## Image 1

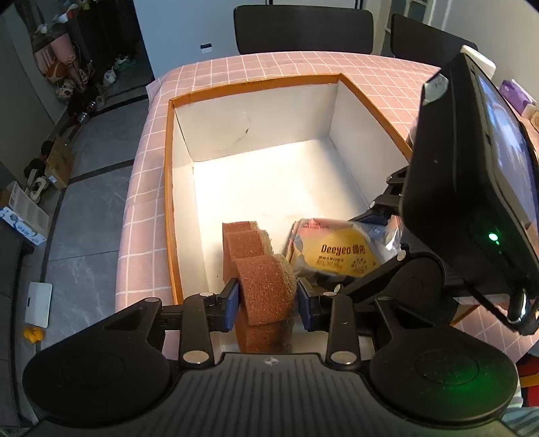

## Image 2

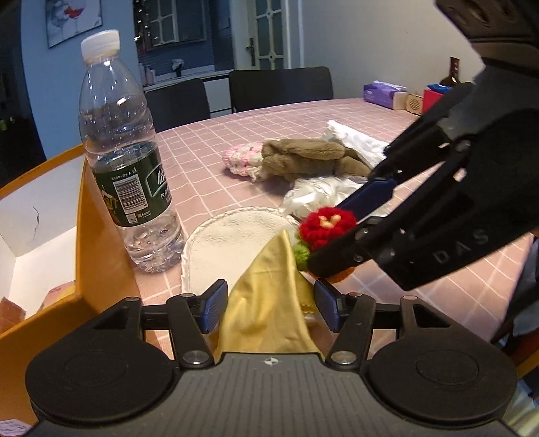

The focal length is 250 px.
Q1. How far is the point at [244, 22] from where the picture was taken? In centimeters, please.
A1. 157.8 cm

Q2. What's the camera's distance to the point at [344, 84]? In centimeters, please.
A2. 104.1 cm

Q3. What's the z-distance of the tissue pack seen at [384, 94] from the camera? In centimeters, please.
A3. 76.7 cm

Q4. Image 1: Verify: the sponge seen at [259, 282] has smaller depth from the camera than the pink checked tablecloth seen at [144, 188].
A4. yes

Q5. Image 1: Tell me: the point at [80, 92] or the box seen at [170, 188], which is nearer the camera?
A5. the box seen at [170, 188]

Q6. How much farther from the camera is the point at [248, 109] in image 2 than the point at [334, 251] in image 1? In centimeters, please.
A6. 58.6 cm

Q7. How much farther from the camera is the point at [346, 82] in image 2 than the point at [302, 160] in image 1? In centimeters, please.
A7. 67.5 cm

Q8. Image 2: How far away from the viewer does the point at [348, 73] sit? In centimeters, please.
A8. 98.2 cm

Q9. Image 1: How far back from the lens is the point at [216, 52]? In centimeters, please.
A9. 157.5 cm

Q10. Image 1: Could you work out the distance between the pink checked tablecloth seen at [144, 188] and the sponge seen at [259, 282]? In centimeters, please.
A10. 27.5 cm

